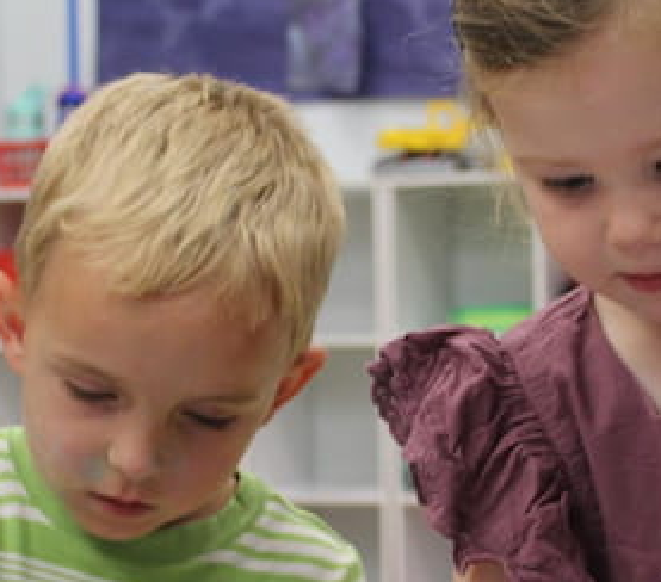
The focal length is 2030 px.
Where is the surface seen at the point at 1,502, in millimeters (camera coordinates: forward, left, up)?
(1311, 210, -135)

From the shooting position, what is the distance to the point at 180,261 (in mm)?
1166

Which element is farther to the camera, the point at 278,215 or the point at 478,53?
the point at 278,215

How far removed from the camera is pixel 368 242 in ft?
13.6

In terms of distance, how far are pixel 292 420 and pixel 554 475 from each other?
3.02 meters

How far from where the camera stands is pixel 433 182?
3.70 metres

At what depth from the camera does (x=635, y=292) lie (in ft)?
3.11

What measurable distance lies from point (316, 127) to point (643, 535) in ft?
10.4

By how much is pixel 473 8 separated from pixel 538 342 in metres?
0.22

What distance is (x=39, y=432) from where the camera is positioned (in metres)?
1.22

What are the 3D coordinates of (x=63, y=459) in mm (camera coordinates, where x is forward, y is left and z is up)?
(1208, 157, -100)

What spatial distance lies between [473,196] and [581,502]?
105 inches

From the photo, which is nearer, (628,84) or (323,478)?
(628,84)

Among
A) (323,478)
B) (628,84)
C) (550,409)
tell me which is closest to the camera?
(628,84)

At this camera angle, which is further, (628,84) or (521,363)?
(521,363)

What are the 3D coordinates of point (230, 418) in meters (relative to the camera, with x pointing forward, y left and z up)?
(1.20, 0.06, -0.08)

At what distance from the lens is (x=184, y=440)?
46.8 inches

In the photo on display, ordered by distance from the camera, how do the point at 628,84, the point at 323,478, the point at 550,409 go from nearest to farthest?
the point at 628,84
the point at 550,409
the point at 323,478

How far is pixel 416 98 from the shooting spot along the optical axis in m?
4.08

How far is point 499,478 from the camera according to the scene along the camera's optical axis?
1.04m

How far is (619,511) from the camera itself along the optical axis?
1.05 metres

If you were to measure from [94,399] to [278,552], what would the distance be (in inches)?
7.6

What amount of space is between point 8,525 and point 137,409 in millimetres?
183
